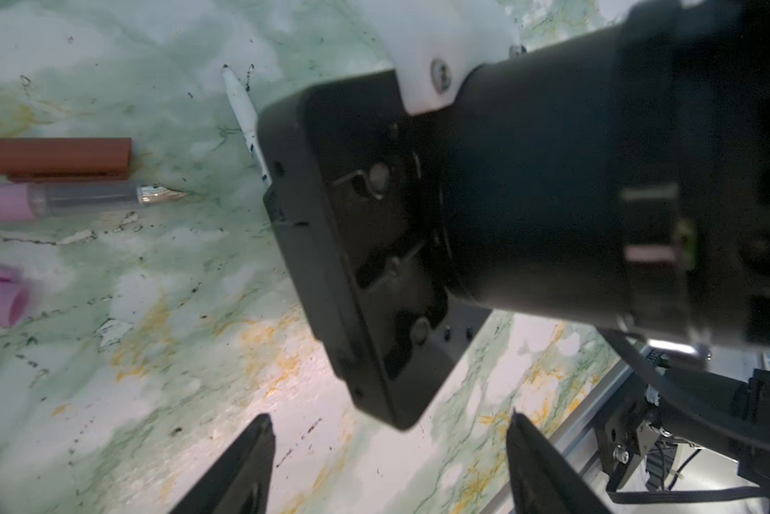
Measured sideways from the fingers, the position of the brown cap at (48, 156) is 11 centimeters left.
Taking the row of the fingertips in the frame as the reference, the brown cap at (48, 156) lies above it.
